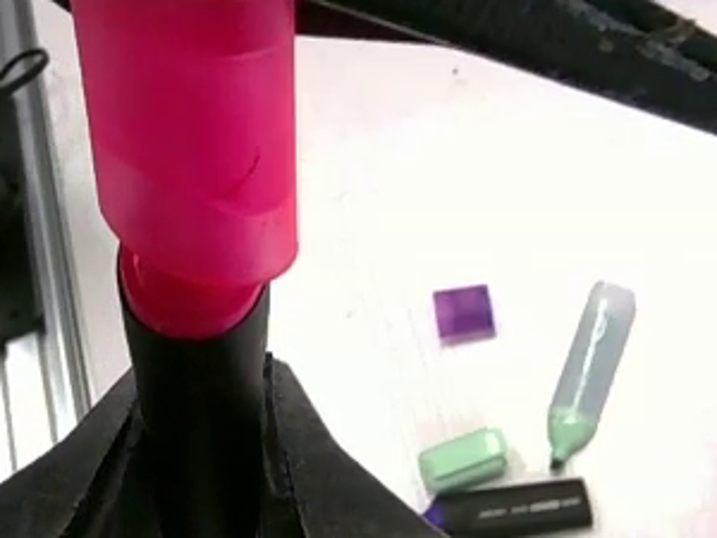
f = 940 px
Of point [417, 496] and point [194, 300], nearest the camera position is point [194, 300].
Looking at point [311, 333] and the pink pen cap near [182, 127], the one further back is point [311, 333].
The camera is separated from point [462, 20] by 3 inches.
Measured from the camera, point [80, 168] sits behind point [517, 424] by 5 inches.
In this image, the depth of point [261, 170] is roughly 4 inches.
